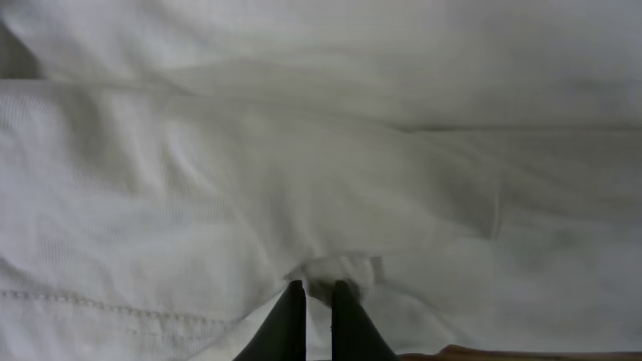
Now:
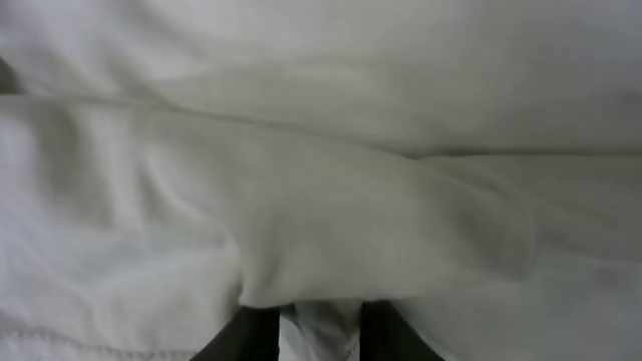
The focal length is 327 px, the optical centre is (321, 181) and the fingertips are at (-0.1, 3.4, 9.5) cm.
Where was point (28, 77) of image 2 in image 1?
[50, 65]
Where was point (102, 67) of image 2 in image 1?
[120, 57]
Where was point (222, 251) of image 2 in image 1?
[234, 218]
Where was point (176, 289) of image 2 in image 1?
[192, 254]
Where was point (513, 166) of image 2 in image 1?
[486, 142]
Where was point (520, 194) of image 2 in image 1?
[493, 165]
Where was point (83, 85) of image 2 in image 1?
[103, 73]
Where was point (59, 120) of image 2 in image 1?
[82, 103]
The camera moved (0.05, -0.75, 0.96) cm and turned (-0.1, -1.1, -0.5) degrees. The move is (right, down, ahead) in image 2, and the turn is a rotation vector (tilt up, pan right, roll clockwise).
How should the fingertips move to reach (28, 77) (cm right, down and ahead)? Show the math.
In image 1: (50, 65)
Lens distortion: small
With the camera's turn undone = (50, 65) rotated by (0.1, 1.1, 0.5) degrees = (61, 64)
Disparity in x = 61 − 28 = 33 px
Pixels from centre = 61 − 321 = -260 px
Depth = (focal length × move right − pixels from centre × move ahead) / disparity = (327 × 0.05 − (-260) × 0.96) / 33 = (16.35 − (-249.6)) / 33 = 265.95 / 33 = 8.1 cm
Right of the camera = (x − centre x) × depth / focal length = (28 − 321) × 8.1 / 327 = -7.3 cm
Down from the camera = (y − centre y) × depth / focal length = (77 − 181) × 8.1 / 327 = -2.6 cm
From the fingertips = (right, down, depth) − fingertips = (-7.3, -2.6, 8.1) − (-0.1, 3.4, 9.5) = (-7.2, -6.0, -1.4) cm
Between the fingers? no
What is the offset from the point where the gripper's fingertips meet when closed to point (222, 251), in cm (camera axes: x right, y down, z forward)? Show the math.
In image 1: (234, 218)
Lens distortion: small
With the camera's turn undone = (234, 218) rotated by (0.1, 1.1, 0.5) degrees = (240, 217)
Disparity in y = 217 − 251 = -34 px
Pixels from centre = 217 − 181 = 36 px
Depth = (focal length × move down − pixels from centre × move ahead) / disparity = (327 × (-0.75) − 36 × 0.96) / (-34) = (-245.25 − 34.56) / (-34) = -279.81 / (-34) = 8.2 cm
Right of the camera = (x − centre x) × depth / focal length = (222 − 321) × 8.2 / 327 = -2.5 cm
Down from the camera = (y − centre y) × depth / focal length = (251 − 181) × 8.2 / 327 = 1.8 cm
From the fingertips = (right, down, depth) − fingertips = (-2.5, 1.8, 8.2) − (-0.1, 3.4, 9.5) = (-2.4, -1.6, -1.3) cm
Between the fingers? no
